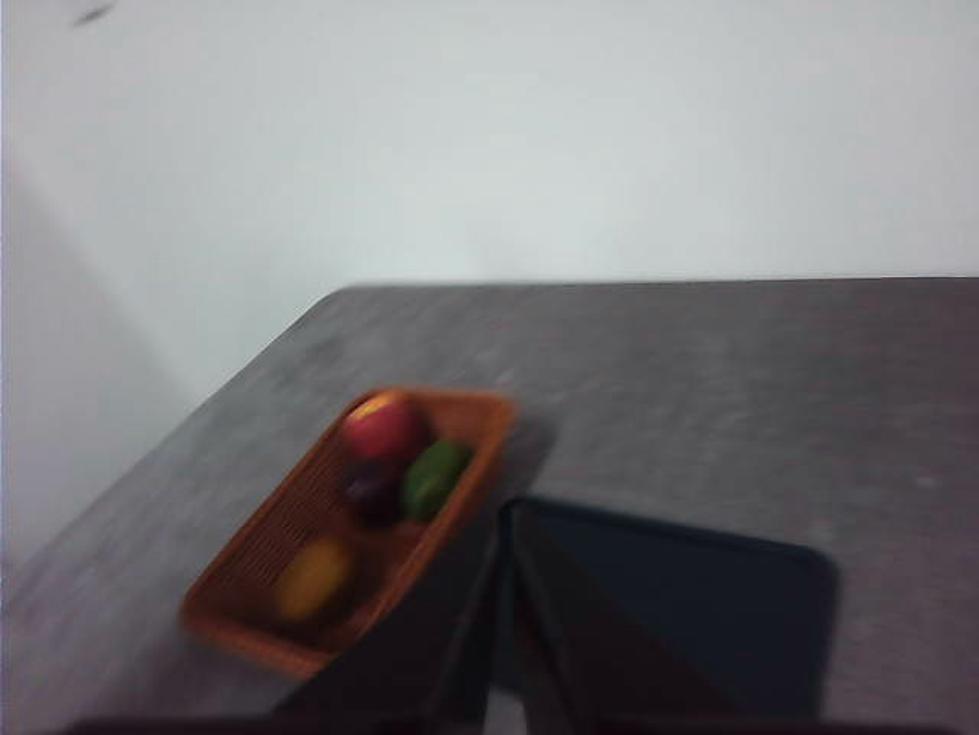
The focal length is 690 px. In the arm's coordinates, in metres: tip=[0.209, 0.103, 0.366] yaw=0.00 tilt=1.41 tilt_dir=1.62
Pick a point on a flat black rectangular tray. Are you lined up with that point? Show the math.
Flat black rectangular tray: at (689, 599)
Going straight down, the gripper lands: below the image
Error right in the image ~ 0.030 m
Error up in the image ~ 0.243 m
Image right, in the arm's axes = (cos(yaw), sin(yaw)) = (cos(0.00), sin(0.00)) = (1.000, 0.000)
Image up, in the arm's axes = (-sin(yaw), cos(yaw)) = (0.000, 1.000)
Move = error right * image right + error up * image up = 0.030 * (1.000, 0.000) + 0.243 * (0.000, 1.000) = (0.030, 0.243) m
Target = tip + move = (0.209, 0.103) + (0.030, 0.243) = (0.239, 0.346) m
Distance to move = sqrt(0.030**2 + 0.243**2) = 0.245 m
Lined up (within 0.02 m)? 0.245 >= 0.02, so no
